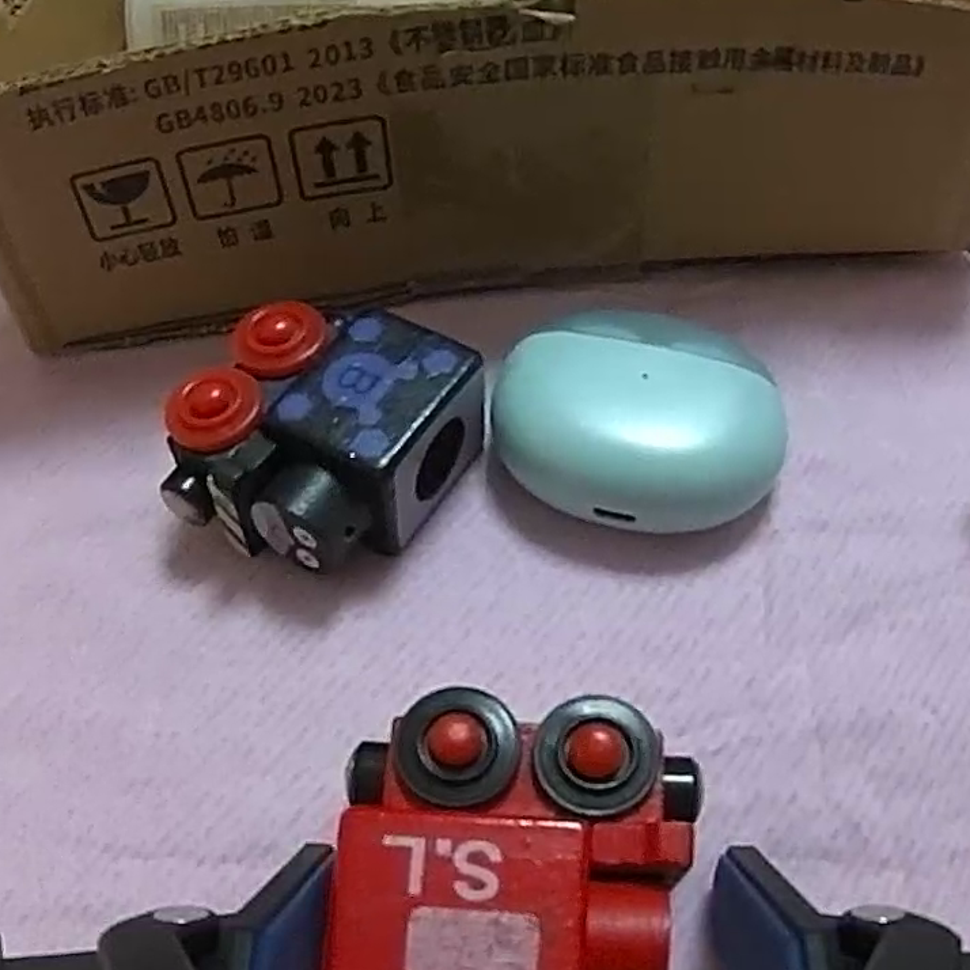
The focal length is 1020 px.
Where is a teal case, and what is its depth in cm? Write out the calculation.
Position in the image: (636, 442)
Edge pixels: (488, 400), (786, 443)
Apparent span = √((786 − 488)² + (443 − 400)²) = 301 px
Actual span ≈ 5.8 cm
Depth = focal length × actual span ÷ apparent span = 1020 × 5.8 ÷ 301 = 19.7 cm
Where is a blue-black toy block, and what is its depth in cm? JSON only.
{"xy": [329, 436], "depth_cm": 17.4}
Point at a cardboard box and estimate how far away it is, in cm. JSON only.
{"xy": [491, 163], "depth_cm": 19.8}
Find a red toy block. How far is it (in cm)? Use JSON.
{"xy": [465, 885], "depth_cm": 12.8}
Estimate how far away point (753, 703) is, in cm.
17.9
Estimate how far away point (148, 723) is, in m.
0.176
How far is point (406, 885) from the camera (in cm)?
12.8
